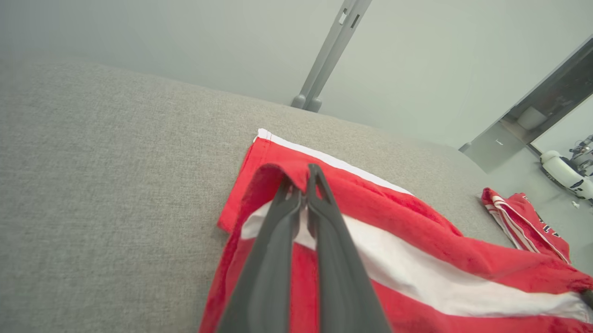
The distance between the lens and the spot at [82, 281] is 12.6 centimeters.
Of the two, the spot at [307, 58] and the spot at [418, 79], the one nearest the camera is the spot at [307, 58].
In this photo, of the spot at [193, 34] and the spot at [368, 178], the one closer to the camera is the spot at [368, 178].
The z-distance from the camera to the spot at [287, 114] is 36.2 centimeters.
